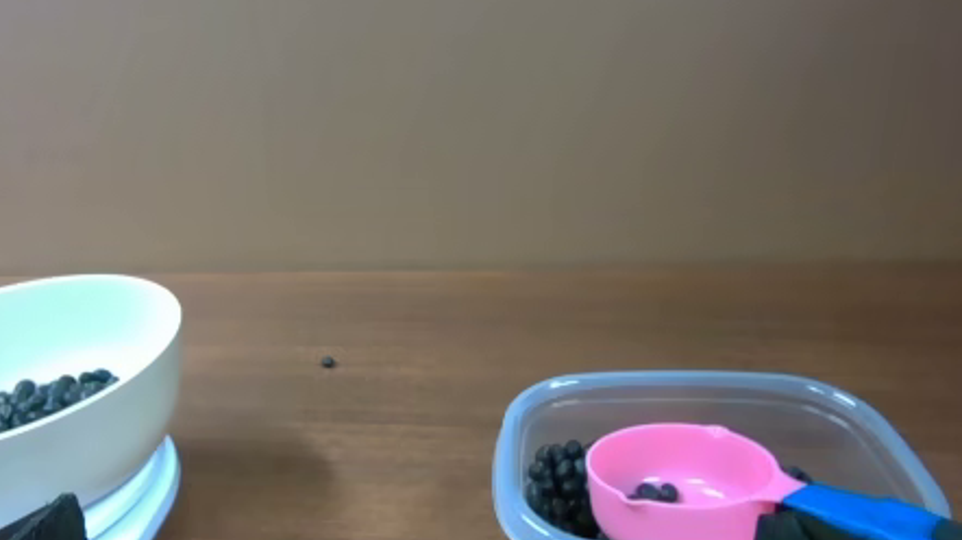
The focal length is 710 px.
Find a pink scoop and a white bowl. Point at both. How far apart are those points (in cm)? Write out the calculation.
Pink scoop: at (708, 460), depth: about 30.5 cm
White bowl: at (40, 329), depth: about 40.3 cm
Gap in the image plane: about 34.8 cm
Depth gap = 40.3 - 30.5 = 9.8 cm
Distance = sqrt(gap in the image plane^2 + depth gap^2) = sqrt(34.8^2 + 9.8^2) = 36.2 cm
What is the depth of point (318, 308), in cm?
58.4
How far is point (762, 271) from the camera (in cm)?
59.2
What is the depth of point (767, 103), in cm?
55.1
